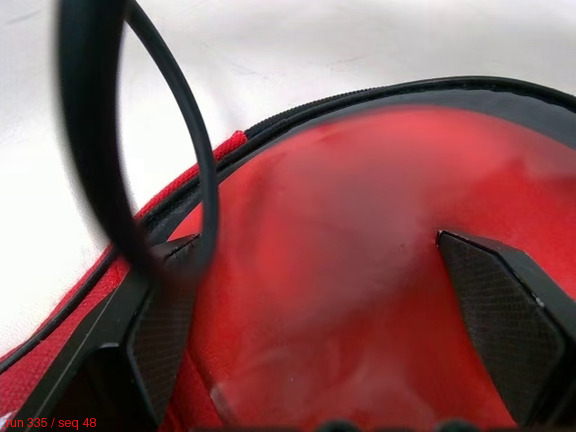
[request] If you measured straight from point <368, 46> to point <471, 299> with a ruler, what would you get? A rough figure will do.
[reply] Estimated: 13 cm.
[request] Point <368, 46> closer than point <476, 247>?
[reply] Nope
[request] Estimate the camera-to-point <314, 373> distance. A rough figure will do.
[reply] Close to 9 cm.
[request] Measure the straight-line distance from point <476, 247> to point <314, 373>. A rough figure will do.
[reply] Straight line: 5 cm.
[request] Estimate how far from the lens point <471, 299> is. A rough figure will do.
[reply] Roughly 8 cm.
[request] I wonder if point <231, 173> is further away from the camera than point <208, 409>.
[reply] Yep
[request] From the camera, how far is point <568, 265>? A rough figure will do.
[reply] Around 10 cm.
